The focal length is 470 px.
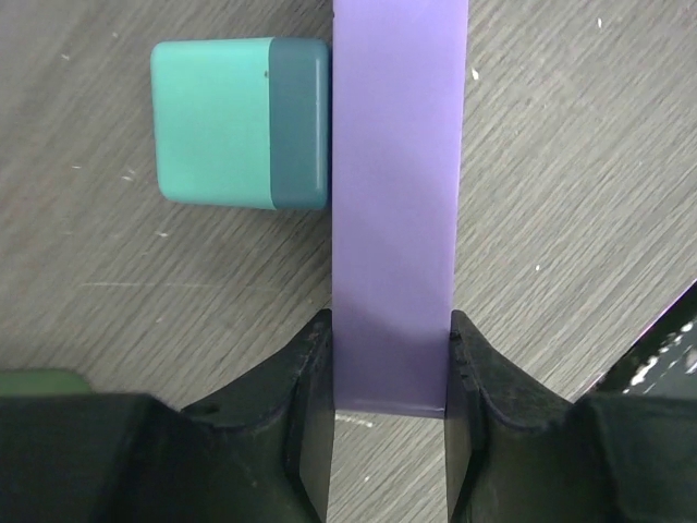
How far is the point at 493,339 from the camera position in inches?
7.41

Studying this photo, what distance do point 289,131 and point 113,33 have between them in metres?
0.090

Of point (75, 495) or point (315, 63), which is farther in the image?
point (315, 63)

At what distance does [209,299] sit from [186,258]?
17mm

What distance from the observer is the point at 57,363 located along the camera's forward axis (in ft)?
0.615

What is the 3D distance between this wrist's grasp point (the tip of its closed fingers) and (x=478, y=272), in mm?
53

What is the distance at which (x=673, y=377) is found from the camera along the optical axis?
0.194 meters

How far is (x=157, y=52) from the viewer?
0.123 meters

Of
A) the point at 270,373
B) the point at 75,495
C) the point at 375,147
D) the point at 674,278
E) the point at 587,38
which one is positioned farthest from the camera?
the point at 674,278

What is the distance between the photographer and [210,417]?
0.069 m

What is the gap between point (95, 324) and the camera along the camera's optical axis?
0.184 meters

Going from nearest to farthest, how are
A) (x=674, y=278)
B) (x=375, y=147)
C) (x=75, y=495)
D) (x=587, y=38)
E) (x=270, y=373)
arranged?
(x=75, y=495), (x=270, y=373), (x=375, y=147), (x=587, y=38), (x=674, y=278)

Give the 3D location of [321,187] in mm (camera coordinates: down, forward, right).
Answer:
(-18, 118, -6)

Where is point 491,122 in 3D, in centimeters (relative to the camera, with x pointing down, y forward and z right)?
(-5.1, 16.9, 5.3)

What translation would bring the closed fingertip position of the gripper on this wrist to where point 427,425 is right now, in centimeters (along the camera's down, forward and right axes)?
(5.1, 4.8, 2.2)

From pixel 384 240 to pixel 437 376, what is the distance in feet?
0.128

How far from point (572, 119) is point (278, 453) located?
0.158 m

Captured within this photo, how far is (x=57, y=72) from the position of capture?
165mm

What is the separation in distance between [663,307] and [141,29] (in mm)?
225

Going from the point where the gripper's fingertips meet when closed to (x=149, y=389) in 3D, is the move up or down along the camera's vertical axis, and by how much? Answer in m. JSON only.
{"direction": "down", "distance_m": 0.031}

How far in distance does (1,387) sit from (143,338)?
48mm

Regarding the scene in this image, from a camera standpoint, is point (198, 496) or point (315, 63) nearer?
point (198, 496)

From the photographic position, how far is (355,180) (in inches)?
4.56

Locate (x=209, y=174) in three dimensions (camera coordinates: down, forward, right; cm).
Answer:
(-2.2, 12.3, -3.5)

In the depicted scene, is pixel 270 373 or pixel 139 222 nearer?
pixel 270 373

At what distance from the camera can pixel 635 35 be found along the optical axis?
0.162 meters

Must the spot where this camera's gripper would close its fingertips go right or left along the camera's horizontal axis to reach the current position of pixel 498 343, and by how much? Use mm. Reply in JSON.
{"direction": "right", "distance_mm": 50}
